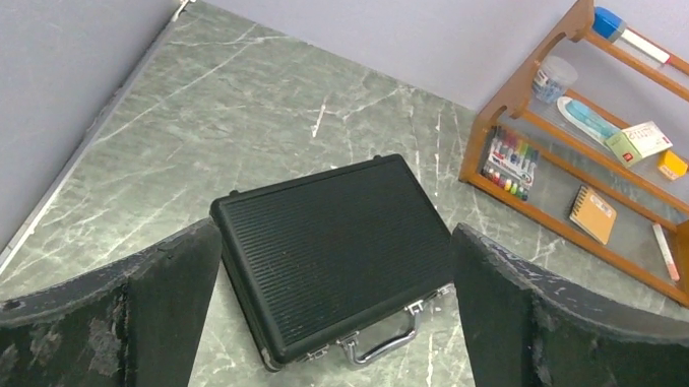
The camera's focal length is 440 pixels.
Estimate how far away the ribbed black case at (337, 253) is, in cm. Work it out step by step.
True span ≈ 20.4 cm
Edges: (304, 176), (368, 324)
Span in pixels = sqrt((368 - 304)^2 + (324 - 176)^2) = 161 px
Depth = focal length * true span / span in pixels = 440 * 20.4 / 161 = 55.8 cm
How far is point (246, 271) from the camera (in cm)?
48.8
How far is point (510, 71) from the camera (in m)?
0.83
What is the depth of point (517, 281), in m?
0.09
